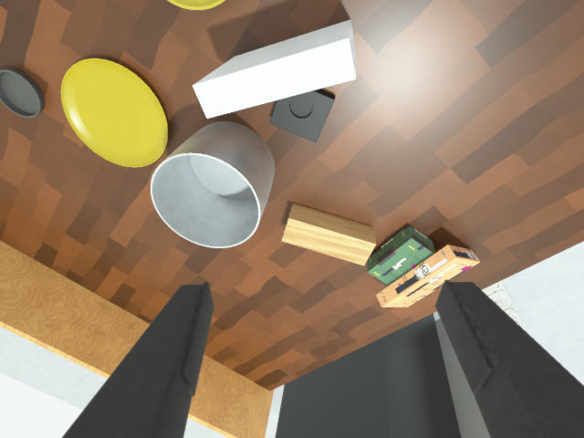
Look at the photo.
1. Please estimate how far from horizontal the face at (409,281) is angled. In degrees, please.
58
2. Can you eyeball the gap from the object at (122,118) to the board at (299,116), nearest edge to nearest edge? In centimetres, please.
14
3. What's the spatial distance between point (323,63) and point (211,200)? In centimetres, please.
29
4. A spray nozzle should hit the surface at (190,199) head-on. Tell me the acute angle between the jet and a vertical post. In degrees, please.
88
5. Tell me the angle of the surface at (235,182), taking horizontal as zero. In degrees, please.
0
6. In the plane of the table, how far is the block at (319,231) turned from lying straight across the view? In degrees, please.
14
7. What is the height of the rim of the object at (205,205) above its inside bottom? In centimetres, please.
10
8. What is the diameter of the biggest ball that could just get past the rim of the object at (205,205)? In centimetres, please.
13
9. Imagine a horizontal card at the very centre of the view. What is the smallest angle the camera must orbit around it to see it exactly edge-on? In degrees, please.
53
